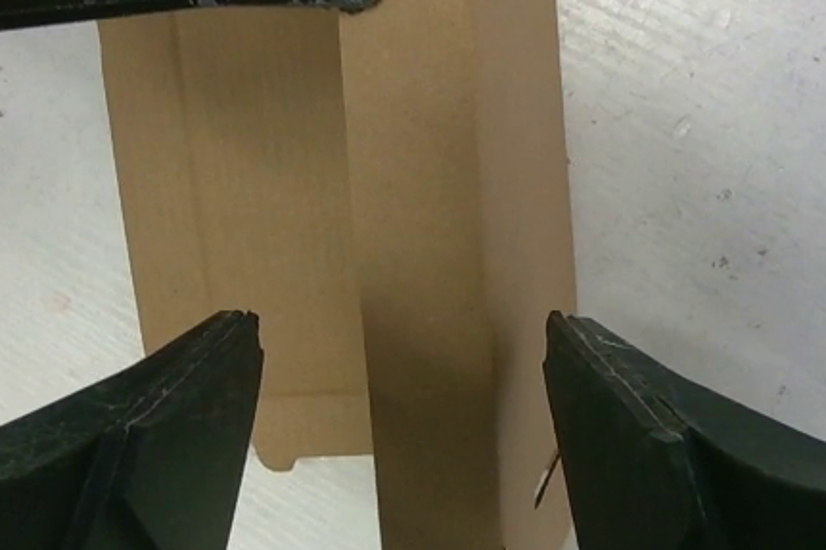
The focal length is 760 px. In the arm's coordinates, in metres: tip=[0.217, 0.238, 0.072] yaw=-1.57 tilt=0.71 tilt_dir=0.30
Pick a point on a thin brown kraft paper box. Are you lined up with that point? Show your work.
Thin brown kraft paper box: at (317, 112)
Going straight down, the gripper lands at: (389, 295)
Gap right in the picture: about -0.042 m
Gap up in the picture: about 0.030 m
Picture right, in the arm's axes = (cos(yaw), sin(yaw)) = (cos(-1.57), sin(-1.57)) = (0.001, -1.000)
Picture up, in the arm's axes = (-sin(yaw), cos(yaw)) = (1.000, 0.001)
Move = gap right * picture right + gap up * picture up = -0.042 * (0.001, -1.000) + 0.030 * (1.000, 0.001) = (0.030, 0.042) m
New position = tip + move = (0.217, 0.238) + (0.030, 0.042) = (0.247, 0.280) m
Length of the move = sqrt(0.030^2 + 0.042^2) = 0.052 m
Lined up (within 0.02 m)? 0.052 >= 0.02, so no
